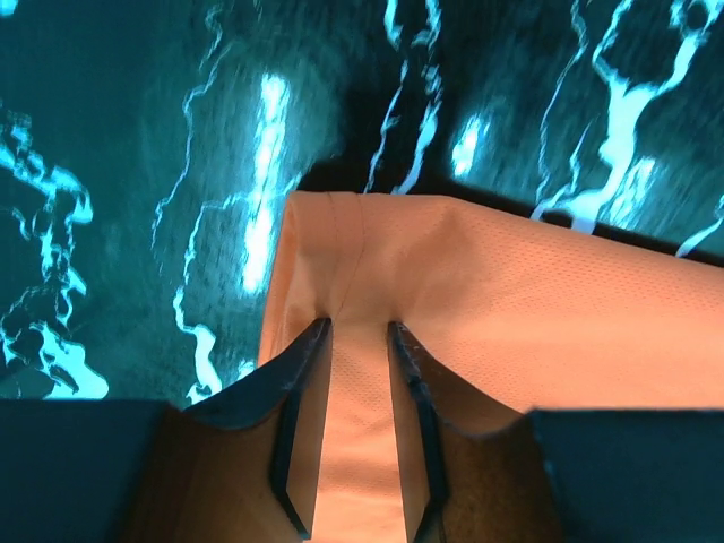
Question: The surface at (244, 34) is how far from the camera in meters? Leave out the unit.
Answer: 0.110

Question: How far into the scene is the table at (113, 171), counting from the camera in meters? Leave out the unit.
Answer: 0.130

